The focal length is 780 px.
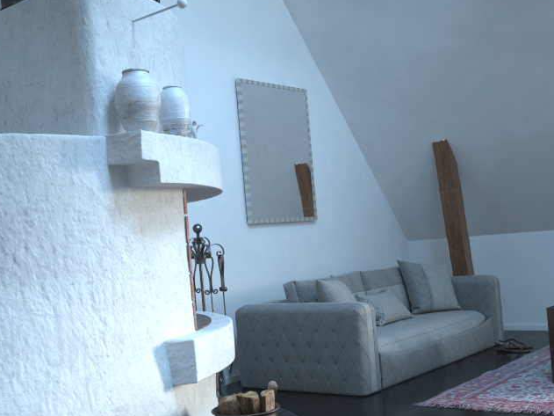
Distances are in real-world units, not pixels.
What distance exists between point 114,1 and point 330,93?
414cm

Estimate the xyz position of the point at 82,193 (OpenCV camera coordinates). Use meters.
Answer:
(-0.83, -0.06, 3.28)

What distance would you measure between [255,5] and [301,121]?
1.08 meters

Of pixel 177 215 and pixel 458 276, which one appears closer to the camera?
pixel 177 215

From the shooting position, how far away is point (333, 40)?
7.10 meters

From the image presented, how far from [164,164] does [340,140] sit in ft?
14.1

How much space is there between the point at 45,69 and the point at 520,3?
4017 millimetres

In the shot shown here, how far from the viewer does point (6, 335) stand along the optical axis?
2935mm

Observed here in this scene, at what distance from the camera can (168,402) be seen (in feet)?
11.5

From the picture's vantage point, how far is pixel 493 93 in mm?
6804

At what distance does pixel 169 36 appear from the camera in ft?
13.2

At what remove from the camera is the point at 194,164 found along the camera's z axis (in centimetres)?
372

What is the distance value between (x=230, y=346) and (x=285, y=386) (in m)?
1.58

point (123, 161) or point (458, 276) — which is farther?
point (458, 276)

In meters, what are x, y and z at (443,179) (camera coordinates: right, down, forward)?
(1.55, -0.26, 7.42)

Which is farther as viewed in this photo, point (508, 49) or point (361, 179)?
point (361, 179)

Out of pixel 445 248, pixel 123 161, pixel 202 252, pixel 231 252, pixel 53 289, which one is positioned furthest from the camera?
pixel 445 248

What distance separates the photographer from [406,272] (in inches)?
271

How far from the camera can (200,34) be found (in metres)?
6.10

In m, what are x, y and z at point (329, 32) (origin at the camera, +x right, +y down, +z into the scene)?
(0.46, -1.55, 7.06)

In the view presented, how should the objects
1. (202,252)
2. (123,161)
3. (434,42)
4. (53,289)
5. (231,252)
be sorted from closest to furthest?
(53,289)
(123,161)
(202,252)
(231,252)
(434,42)

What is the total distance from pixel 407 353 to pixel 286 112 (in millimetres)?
2412

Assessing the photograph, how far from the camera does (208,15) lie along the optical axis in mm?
6196
